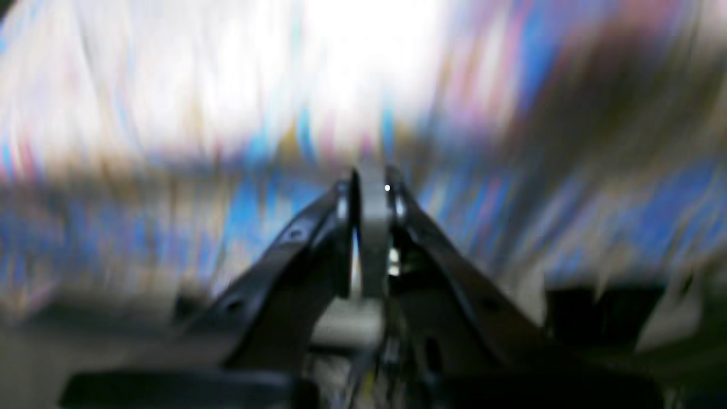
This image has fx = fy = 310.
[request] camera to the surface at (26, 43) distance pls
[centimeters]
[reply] 20.2 cm
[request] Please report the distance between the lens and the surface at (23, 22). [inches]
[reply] 8.0 in
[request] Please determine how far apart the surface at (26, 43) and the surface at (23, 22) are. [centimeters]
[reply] 1.5 cm
